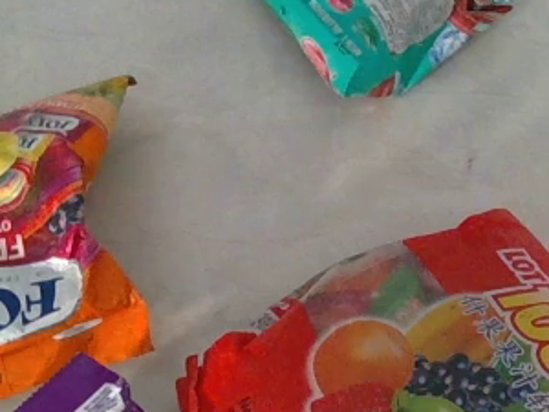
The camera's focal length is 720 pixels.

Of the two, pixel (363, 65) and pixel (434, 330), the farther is pixel (363, 65).
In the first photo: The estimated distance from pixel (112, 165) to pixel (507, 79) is 0.21 metres.
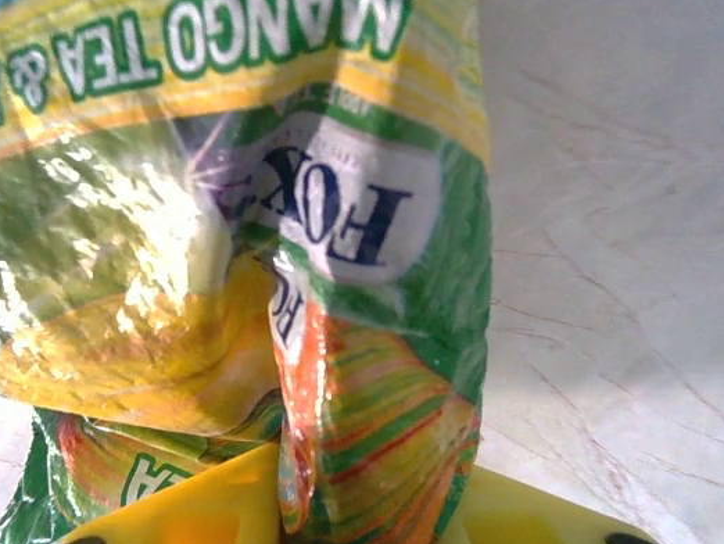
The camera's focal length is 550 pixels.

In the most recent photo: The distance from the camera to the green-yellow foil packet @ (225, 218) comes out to 0.06 metres.
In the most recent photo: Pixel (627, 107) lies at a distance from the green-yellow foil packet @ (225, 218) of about 0.08 metres.
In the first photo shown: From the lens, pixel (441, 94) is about 0.37 metres away.
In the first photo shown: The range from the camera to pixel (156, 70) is 0.40 metres.
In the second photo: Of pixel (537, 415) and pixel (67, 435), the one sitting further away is pixel (537, 415).
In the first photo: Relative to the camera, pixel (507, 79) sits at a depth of 0.37 metres.
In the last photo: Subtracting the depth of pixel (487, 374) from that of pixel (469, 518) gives -0.06 metres.
